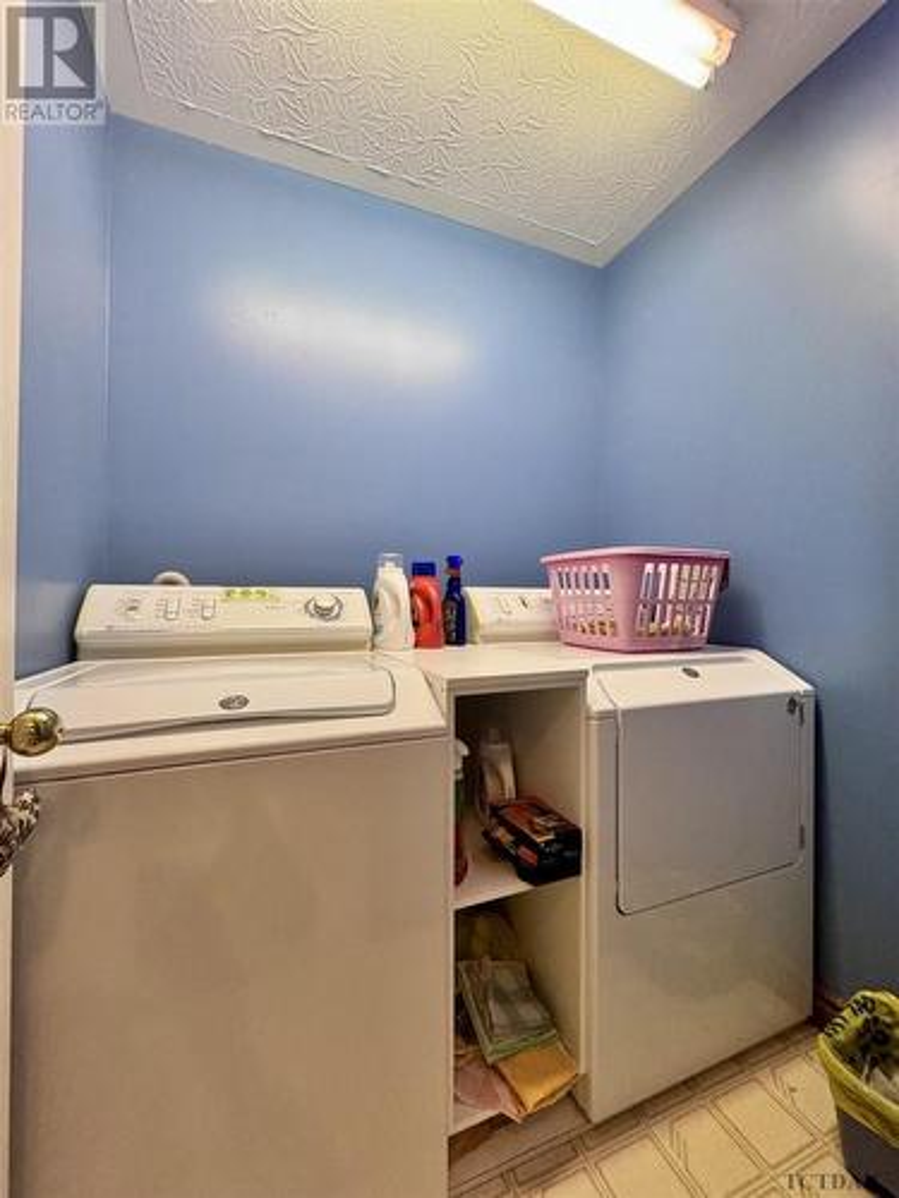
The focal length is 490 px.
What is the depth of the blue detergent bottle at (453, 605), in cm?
159.7
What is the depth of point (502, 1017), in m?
1.173
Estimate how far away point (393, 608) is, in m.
1.414
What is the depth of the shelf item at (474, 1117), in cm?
99.2
